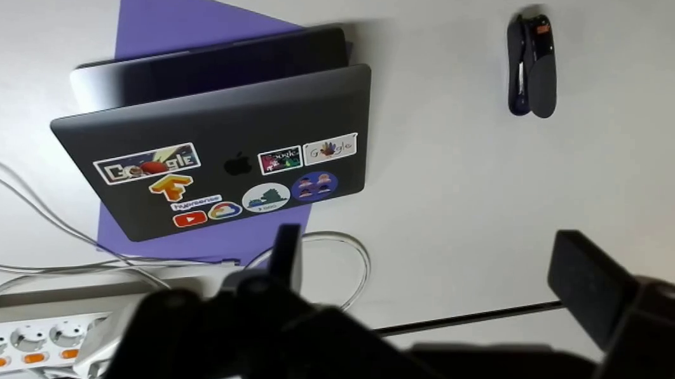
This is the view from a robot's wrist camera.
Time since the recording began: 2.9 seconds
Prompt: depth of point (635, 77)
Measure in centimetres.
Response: approximately 67.4 cm

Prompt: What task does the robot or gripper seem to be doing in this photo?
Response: It seems to be handling or tidying items on a desk, though the exact task isn't clear.

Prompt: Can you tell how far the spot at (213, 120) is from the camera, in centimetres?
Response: approximately 45.9 cm

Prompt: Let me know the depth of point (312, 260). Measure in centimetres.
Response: approximately 67.1 cm

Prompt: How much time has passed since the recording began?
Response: 2.9 seconds

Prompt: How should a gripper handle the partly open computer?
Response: Gently, without straining its hinge.

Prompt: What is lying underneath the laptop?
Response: A purple sheet or mat.

